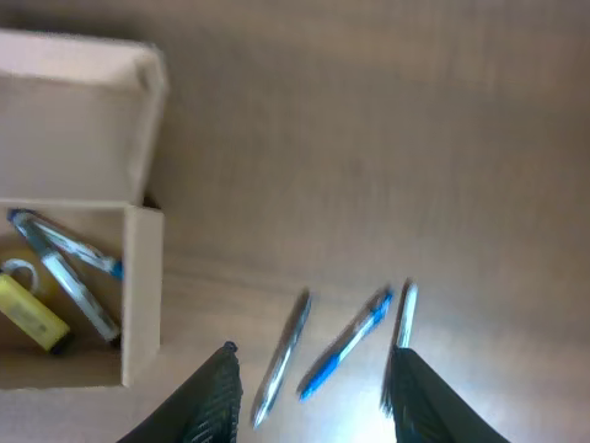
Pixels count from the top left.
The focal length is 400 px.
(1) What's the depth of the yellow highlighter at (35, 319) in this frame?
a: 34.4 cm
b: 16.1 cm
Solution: a: 34.4 cm
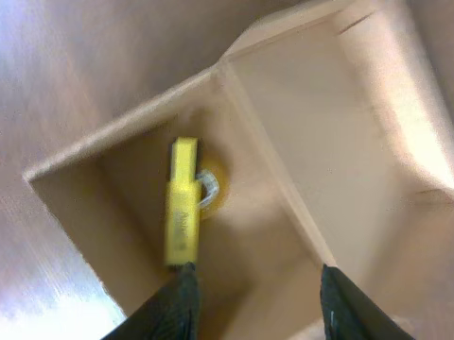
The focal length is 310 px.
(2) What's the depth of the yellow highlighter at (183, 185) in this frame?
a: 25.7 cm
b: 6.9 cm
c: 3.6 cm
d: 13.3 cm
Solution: a: 25.7 cm
